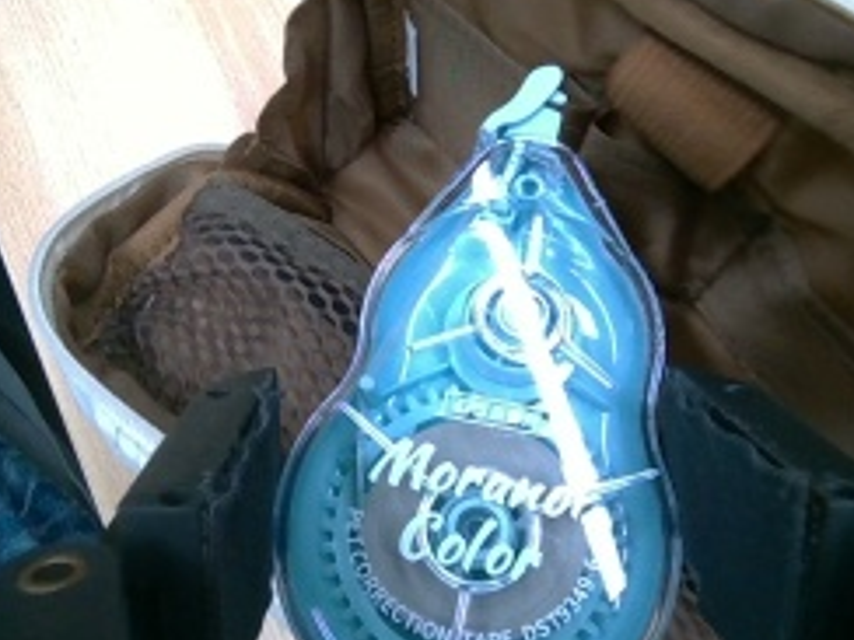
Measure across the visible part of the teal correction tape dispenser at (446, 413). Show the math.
Actual size: about 3.9 cm
Edges: (311, 423), (653, 400)
Apparent size = sqrt((653 - 311)^2 + (423 - 400)^2) = 343 px
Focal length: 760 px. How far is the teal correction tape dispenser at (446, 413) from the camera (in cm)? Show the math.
Distance from the camera = focal length * actual size / apparent size = 760 * 3.9 / 343 = 8.6 cm
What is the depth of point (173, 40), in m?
0.227
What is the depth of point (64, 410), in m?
0.222
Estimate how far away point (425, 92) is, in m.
0.178
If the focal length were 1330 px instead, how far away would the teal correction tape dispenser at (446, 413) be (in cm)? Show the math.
Distance from the camera = focal length * actual size / apparent size = 1330 * 3.9 / 343 = 15.1 cm
